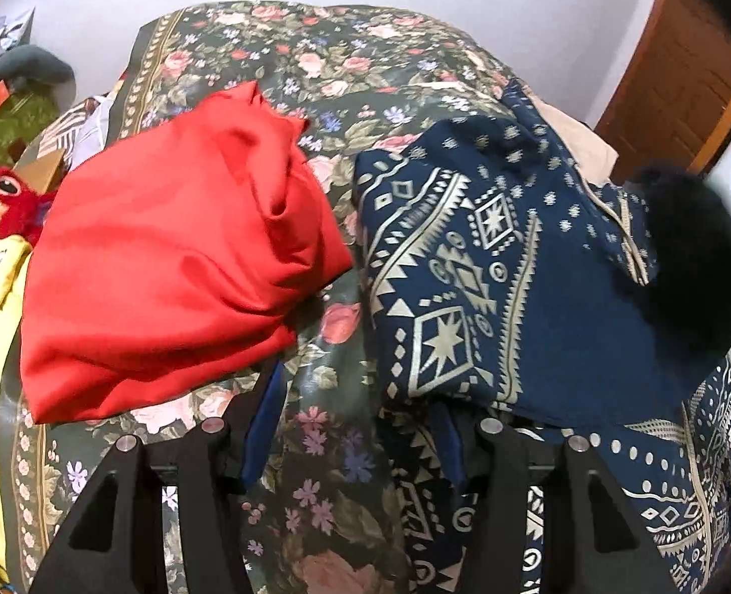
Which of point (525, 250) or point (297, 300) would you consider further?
point (525, 250)

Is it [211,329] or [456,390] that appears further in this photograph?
[211,329]

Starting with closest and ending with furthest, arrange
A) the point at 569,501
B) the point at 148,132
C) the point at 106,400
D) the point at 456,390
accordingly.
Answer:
1. the point at 569,501
2. the point at 456,390
3. the point at 106,400
4. the point at 148,132

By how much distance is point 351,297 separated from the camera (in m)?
0.182

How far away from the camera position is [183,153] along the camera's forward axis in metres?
0.175

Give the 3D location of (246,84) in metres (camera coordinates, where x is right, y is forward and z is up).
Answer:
(-0.101, 0.204, 0.183)

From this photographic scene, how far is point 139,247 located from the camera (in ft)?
0.432

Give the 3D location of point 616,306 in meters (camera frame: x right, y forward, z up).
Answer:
(0.184, 0.169, -0.009)

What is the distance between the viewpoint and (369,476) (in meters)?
0.119

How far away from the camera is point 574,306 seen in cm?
16.3

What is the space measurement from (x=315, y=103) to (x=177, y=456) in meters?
0.309

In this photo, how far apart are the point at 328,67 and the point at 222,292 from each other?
0.394 metres

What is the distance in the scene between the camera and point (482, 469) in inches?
2.59

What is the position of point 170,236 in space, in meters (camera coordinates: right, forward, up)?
(-0.107, 0.143, 0.033)

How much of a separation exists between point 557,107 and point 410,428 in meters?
2.150

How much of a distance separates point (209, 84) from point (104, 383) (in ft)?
1.168

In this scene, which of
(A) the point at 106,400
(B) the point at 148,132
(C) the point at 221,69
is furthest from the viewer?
(C) the point at 221,69

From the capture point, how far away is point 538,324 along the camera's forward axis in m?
0.151

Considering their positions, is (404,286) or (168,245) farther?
(168,245)

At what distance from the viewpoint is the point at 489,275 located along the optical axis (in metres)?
0.147

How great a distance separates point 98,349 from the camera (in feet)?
0.347

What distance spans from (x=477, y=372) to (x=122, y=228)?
20.2 cm

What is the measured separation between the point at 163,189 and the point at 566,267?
27.7 cm
